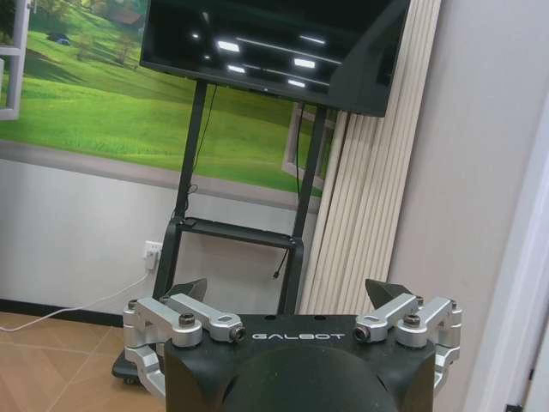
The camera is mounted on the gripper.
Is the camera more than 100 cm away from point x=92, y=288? Yes
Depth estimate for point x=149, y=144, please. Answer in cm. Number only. 151
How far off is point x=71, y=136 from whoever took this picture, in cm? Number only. 147
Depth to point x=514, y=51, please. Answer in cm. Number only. 107
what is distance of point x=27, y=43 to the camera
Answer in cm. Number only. 140
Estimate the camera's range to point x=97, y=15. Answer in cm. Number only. 142
